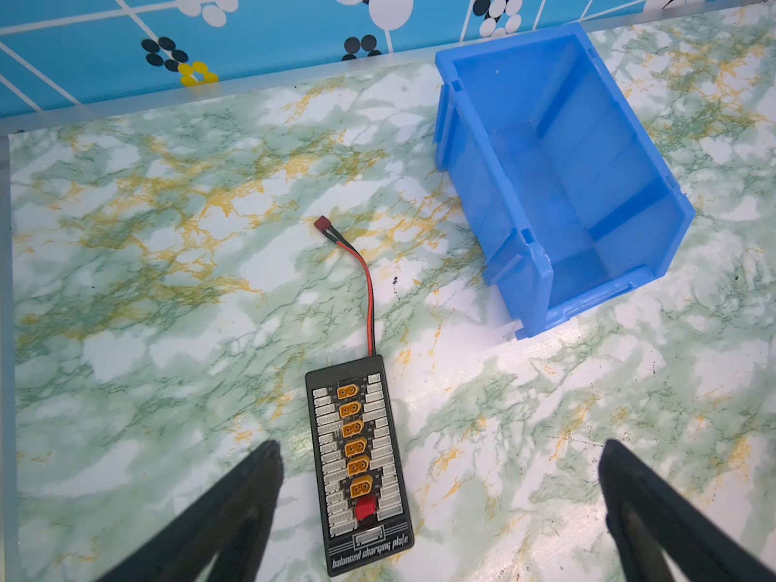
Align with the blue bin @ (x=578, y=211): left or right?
The lateral correction needed for the blue bin @ (x=578, y=211) is to the right.
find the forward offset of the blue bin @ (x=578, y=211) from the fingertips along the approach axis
Only counting the approach direction, the blue bin @ (x=578, y=211) is forward of the fingertip plane by 0.308 m.
